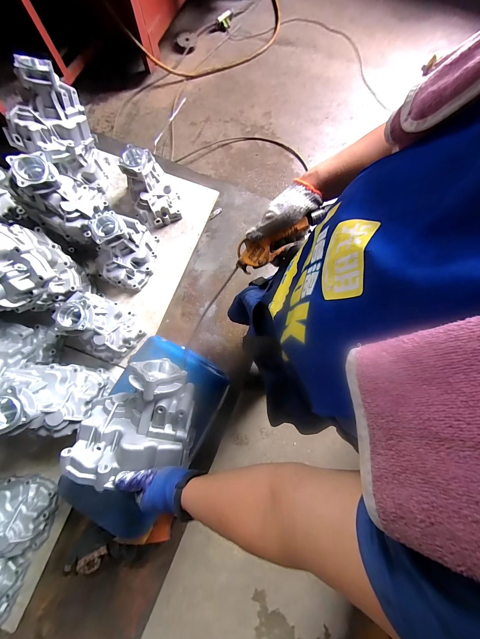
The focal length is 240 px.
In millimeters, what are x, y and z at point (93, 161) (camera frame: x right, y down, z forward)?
(-563, -608, 906)

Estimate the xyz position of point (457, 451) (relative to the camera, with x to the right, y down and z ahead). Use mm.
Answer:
(86, 52, 93)

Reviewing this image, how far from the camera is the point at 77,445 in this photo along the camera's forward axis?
448 mm

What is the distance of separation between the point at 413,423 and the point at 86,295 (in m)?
0.911

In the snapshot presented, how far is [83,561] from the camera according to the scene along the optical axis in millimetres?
710

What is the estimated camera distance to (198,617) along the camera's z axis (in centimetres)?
106.6

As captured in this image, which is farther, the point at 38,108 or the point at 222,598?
the point at 222,598

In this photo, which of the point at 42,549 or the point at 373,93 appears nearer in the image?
the point at 42,549

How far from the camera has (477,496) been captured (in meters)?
0.086

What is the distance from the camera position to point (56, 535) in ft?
2.423

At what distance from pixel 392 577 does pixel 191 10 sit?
2.629 metres

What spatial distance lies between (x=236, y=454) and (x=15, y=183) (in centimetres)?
132.0

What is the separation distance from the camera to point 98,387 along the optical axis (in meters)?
0.699

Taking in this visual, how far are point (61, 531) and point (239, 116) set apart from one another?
2.256 meters

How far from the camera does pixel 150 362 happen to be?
0.512 metres

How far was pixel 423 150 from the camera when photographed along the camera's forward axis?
0.184 metres

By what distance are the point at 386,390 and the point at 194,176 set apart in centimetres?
109.4

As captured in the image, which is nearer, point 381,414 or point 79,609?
point 381,414

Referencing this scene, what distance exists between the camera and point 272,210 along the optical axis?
37.5 centimetres

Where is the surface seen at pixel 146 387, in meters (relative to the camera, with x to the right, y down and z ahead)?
(-0.172, 0.126, 0.435)

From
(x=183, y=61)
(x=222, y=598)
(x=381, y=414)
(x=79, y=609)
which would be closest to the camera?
(x=381, y=414)

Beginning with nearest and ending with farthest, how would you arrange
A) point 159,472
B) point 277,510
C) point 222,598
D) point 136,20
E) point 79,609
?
point 277,510 < point 159,472 < point 79,609 < point 222,598 < point 136,20

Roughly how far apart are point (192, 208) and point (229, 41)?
5.314 ft
